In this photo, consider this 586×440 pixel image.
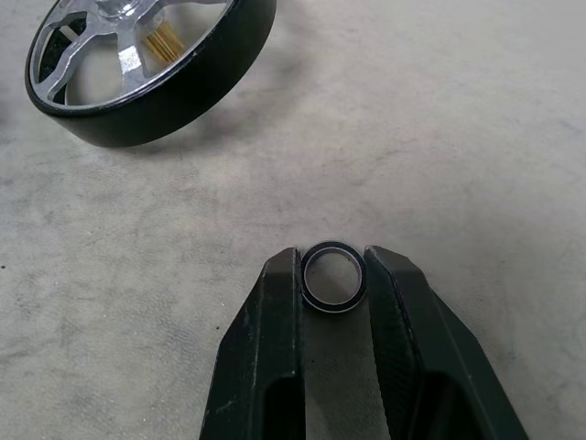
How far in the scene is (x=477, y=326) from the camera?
0.308 ft

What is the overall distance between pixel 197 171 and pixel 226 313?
0.151 ft

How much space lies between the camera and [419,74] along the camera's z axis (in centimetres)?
12.9

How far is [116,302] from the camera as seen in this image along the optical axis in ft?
0.332

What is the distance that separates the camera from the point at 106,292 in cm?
10.3

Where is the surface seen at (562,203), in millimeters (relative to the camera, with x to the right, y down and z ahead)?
(82, -5, 107)

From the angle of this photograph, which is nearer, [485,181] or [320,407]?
[320,407]

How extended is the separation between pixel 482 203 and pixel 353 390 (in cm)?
6.7

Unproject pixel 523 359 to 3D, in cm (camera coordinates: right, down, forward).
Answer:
(5.9, 3.5, 9.0)

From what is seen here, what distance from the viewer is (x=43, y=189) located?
0.387ft

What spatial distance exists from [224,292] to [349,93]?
7.9cm

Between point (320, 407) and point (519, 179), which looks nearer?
point (320, 407)

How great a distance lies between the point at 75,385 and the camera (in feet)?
0.305

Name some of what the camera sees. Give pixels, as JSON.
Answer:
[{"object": "small thin dark-edged metal ring", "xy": [334, 276]}]

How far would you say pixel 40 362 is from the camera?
0.096 m

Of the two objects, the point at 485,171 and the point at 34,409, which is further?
the point at 485,171

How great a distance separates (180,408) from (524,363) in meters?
0.086

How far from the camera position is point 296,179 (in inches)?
4.51
